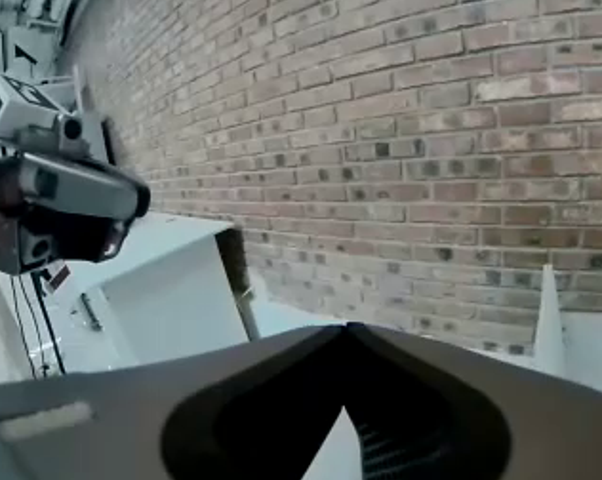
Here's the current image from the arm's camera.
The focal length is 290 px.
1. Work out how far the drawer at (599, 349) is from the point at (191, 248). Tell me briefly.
About 1252 mm apart.
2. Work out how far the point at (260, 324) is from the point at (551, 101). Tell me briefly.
About 1409 mm apart.
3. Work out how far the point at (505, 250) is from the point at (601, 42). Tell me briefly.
About 530 mm apart.
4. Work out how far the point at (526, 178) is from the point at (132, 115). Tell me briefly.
About 2025 mm apart.
